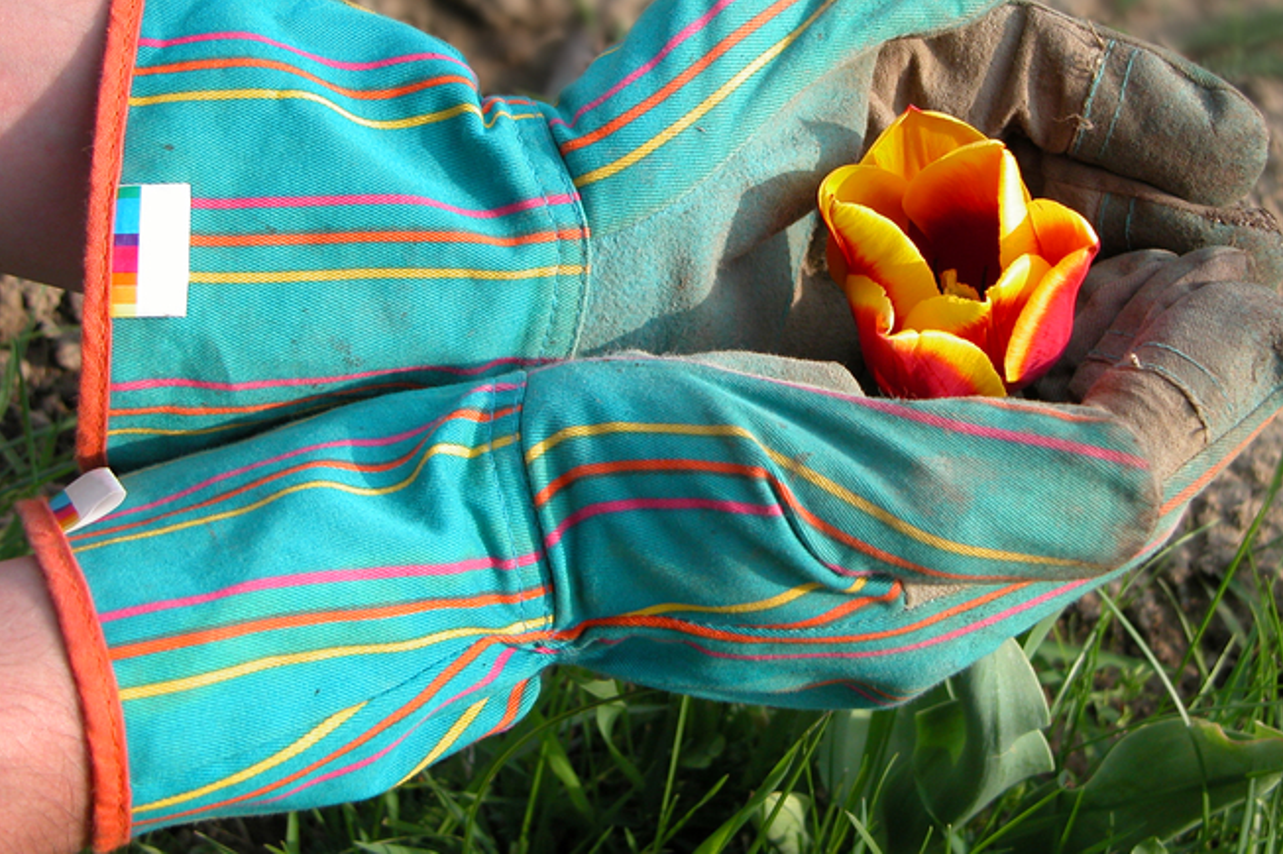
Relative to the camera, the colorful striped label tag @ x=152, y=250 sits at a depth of 40 cm.
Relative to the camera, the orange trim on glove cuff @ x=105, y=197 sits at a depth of 40 cm.
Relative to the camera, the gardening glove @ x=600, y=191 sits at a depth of 42 cm.
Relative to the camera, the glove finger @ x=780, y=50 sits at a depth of 43 cm.
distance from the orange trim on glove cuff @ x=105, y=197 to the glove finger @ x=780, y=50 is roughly 15 cm
